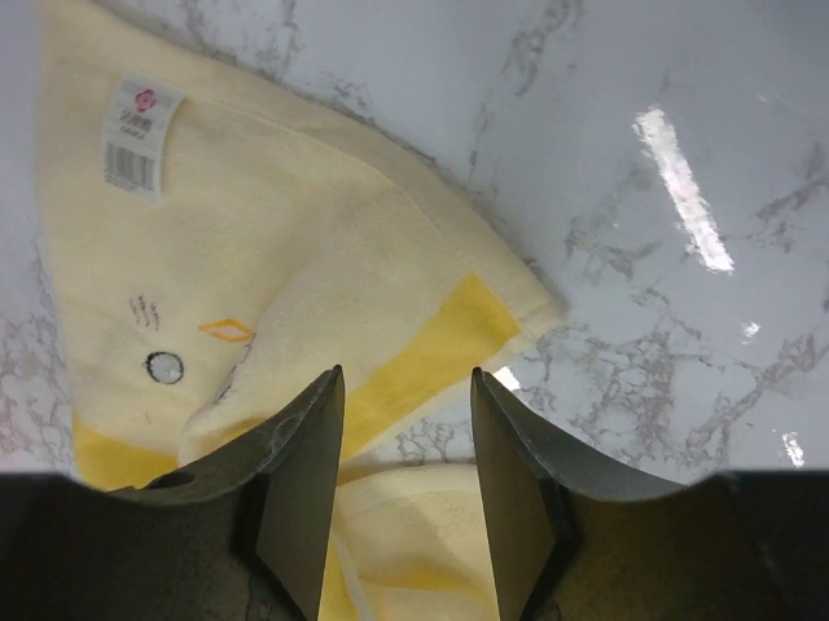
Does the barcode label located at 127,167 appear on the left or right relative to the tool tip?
left
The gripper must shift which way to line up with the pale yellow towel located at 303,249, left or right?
left
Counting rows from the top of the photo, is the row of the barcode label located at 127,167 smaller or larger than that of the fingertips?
smaller
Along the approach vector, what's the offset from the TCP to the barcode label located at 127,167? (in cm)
10.4
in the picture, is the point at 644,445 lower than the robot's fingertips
yes
